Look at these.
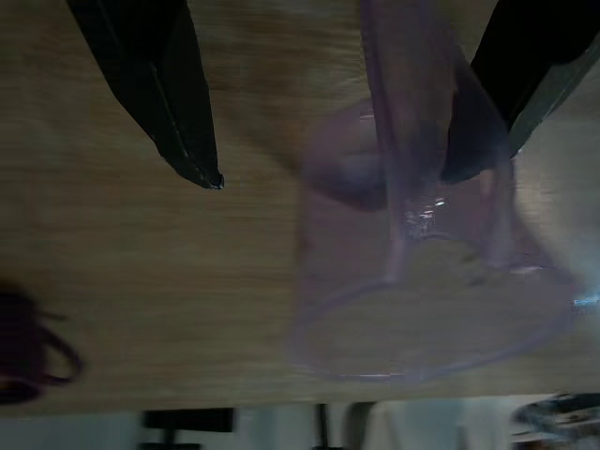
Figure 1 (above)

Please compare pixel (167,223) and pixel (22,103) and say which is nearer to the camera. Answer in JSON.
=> {"result": "pixel (22,103)"}
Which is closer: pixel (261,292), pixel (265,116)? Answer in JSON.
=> {"result": "pixel (265,116)"}
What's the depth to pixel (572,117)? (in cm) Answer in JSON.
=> {"result_cm": 19.5}
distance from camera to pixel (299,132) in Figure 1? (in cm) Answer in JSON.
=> {"result_cm": 18.9}
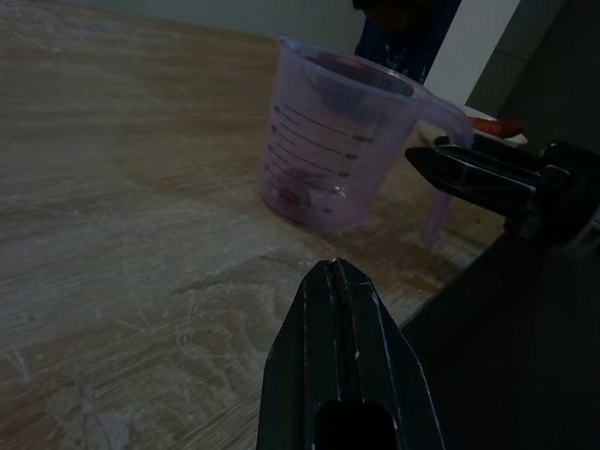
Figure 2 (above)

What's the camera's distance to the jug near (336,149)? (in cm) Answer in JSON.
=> {"result_cm": 24.9}
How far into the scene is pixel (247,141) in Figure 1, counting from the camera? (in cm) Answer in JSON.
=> {"result_cm": 19.1}
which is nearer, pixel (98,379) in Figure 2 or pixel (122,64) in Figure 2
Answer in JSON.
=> {"result": "pixel (98,379) in Figure 2"}
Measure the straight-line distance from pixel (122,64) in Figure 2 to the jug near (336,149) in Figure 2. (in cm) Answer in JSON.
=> {"result_cm": 31.9}
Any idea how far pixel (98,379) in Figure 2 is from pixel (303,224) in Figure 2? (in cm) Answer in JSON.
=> {"result_cm": 16.8}
